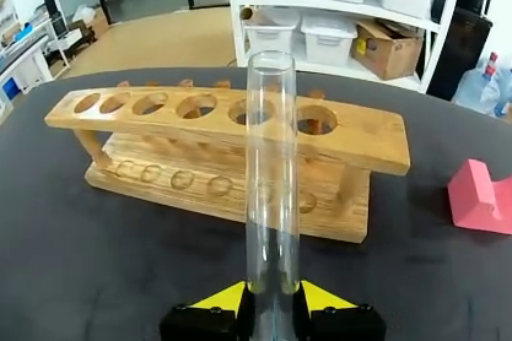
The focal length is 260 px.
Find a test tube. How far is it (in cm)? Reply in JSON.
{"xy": [270, 109], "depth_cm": 10.1}
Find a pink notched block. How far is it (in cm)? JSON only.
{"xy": [486, 205], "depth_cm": 14.7}
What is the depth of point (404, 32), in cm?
115.5
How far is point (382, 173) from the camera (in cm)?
20.5
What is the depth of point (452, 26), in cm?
104.0
